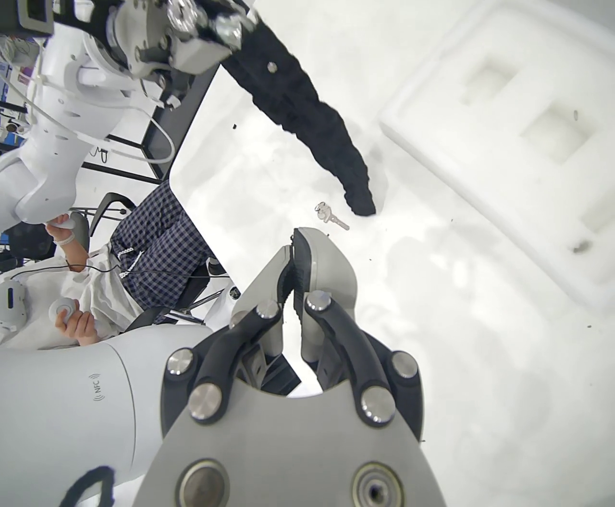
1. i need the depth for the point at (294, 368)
399 millimetres
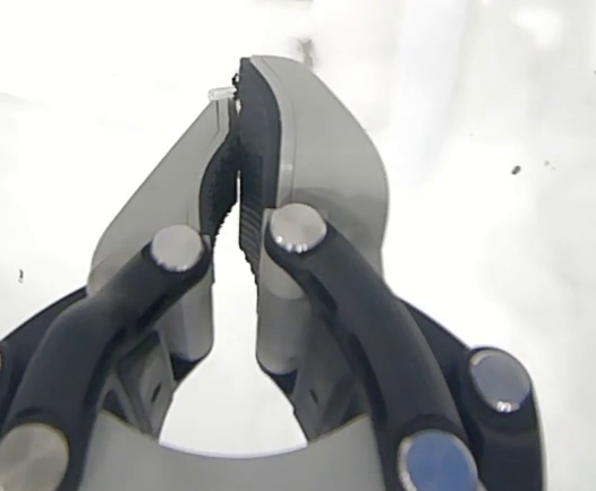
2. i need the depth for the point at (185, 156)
102 millimetres
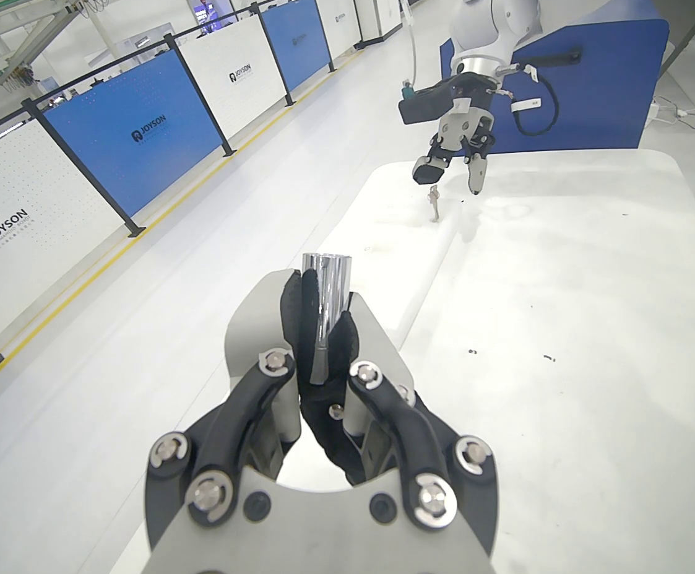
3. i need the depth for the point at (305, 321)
116 millimetres
